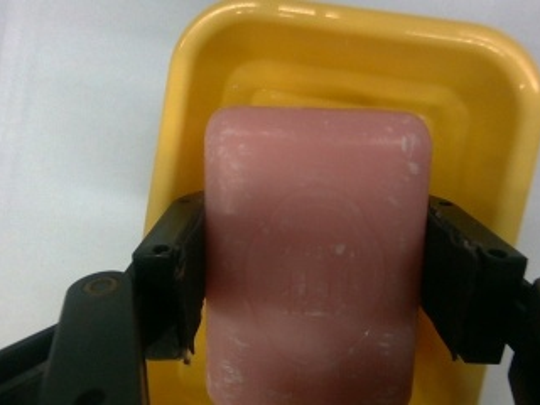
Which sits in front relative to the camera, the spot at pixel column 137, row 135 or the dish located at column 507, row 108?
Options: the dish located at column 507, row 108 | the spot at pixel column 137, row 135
the dish located at column 507, row 108
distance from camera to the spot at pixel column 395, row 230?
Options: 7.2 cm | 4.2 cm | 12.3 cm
7.2 cm
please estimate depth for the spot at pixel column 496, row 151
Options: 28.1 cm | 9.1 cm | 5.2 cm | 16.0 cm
9.1 cm
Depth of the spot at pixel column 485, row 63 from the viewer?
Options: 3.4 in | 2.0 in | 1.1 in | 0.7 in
3.4 in
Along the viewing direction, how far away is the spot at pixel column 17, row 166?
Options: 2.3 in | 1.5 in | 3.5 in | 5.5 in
5.5 in
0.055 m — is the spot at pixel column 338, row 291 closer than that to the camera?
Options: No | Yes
No
